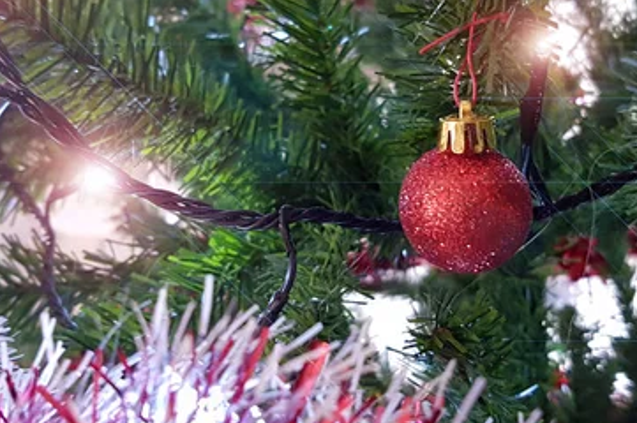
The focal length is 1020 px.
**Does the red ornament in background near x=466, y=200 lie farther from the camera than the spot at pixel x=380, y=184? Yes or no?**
no

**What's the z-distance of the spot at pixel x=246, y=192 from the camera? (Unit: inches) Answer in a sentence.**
The range from the camera to the spot at pixel x=246, y=192 is 16.6 inches.

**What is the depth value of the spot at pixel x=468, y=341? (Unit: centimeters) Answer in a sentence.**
The camera is separated from the spot at pixel x=468, y=341 by 33.3 centimeters.

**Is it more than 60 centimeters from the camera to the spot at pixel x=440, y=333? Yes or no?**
no

